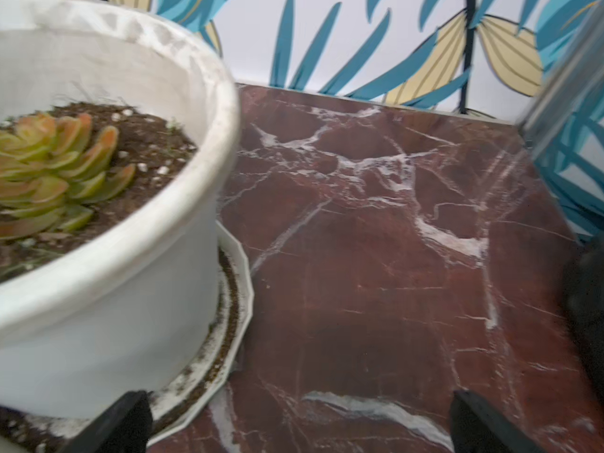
Please determine whether the point at (x=413, y=52) is closer to the camera than the point at (x=571, y=436). No
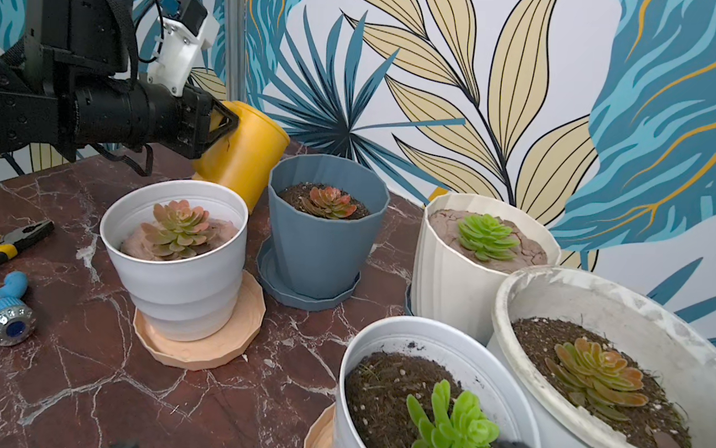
Please determine whether the point at (x=69, y=402) is closer to the camera than the point at (x=486, y=126). Yes
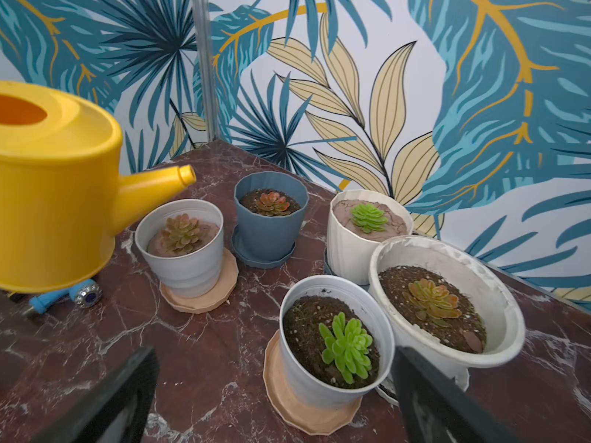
Please determine whether the point at (x=467, y=84) is closer to the camera than the point at (x=558, y=408). No
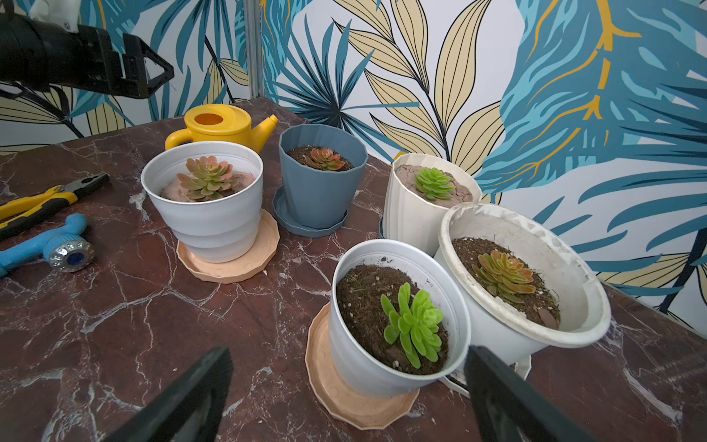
Please determine whether the point at (x=544, y=184) is closer to the camera than the point at (x=445, y=383). No
